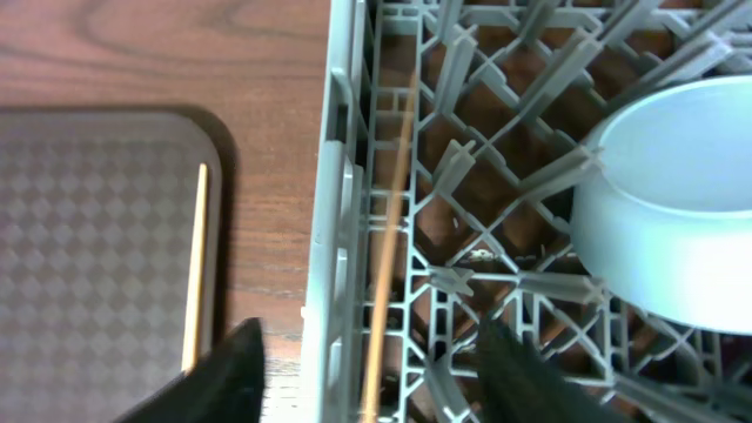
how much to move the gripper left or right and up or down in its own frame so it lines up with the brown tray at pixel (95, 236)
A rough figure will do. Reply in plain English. The sideways and vertical offset from the gripper's axis to the brown tray at pixel (95, 236) is 190 mm left and 53 mm down.
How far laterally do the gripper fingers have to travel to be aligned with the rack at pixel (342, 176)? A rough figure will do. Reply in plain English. The horizontal offset in the image from the tool tip to the rack at pixel (342, 176) is 13 mm left.
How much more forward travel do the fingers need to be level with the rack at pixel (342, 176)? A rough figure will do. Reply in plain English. The fingertips would draw level with the rack at pixel (342, 176) after a forward move of 80 mm.
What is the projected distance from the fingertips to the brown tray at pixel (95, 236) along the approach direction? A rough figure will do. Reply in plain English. The gripper's remaining advance to be level with the brown tray at pixel (95, 236) is 154 mm.
